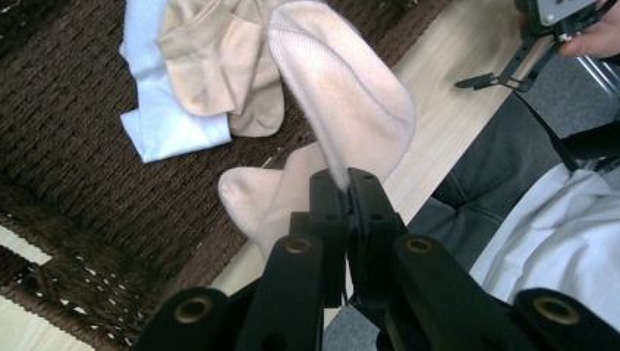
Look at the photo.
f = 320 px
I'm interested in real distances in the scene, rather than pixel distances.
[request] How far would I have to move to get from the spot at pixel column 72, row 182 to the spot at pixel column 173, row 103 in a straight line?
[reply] 0.116m
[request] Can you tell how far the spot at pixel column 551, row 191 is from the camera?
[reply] Somewhere near 0.477m.
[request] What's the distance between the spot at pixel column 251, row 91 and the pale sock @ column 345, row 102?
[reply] Just about 0.187m.
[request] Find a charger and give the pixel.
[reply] There isn't a charger in this view.
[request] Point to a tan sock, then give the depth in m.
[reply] column 220, row 72, 0.270m
